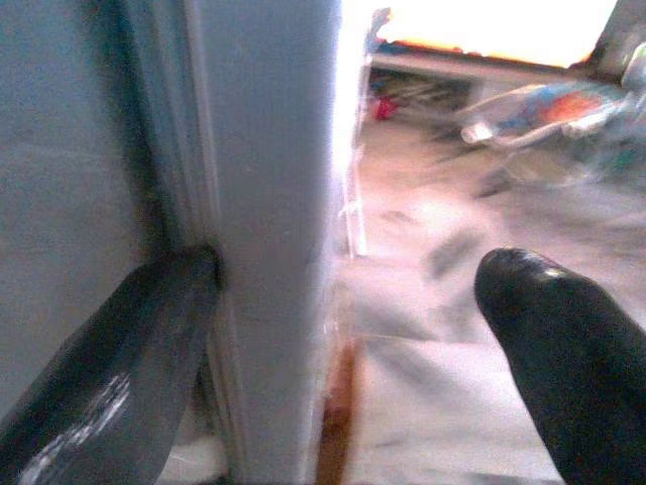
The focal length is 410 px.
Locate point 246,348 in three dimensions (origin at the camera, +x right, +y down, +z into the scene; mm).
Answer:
(-23, 31, 120)

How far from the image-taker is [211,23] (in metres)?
0.067

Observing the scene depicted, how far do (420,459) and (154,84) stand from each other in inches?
36.08

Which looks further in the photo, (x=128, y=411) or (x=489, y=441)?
(x=489, y=441)

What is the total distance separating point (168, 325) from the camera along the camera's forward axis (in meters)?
0.070

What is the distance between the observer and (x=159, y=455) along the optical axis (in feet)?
0.227

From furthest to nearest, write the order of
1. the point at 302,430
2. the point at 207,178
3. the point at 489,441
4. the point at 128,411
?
the point at 489,441 > the point at 302,430 > the point at 207,178 > the point at 128,411

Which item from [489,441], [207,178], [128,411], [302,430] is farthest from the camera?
[489,441]

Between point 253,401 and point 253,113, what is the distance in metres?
0.103

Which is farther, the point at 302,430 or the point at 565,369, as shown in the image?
the point at 302,430

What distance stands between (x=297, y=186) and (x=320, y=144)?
10mm

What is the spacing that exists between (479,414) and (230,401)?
0.905m

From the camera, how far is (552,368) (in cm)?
7.3

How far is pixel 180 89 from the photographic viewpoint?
73 mm

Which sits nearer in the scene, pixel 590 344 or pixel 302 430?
pixel 590 344

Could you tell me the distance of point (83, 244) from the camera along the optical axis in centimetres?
9.6

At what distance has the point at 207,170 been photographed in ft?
0.270

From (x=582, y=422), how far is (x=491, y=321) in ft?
0.109

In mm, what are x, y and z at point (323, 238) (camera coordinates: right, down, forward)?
(-1, -1, 93)

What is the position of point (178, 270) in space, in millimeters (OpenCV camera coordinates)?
(-28, 5, 78)

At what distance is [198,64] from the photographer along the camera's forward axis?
0.228 feet

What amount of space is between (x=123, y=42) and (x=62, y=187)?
3.4cm

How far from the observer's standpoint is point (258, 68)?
0.070 m
